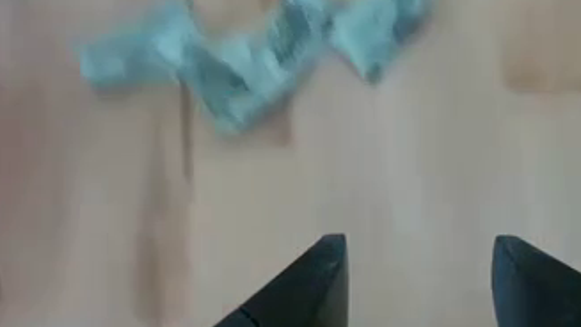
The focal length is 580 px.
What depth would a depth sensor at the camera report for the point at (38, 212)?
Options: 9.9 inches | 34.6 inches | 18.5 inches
9.9 inches

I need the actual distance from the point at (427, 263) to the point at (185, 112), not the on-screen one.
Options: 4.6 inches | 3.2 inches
4.6 inches

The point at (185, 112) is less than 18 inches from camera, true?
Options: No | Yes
Yes

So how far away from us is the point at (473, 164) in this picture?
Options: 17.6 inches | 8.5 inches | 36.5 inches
8.5 inches

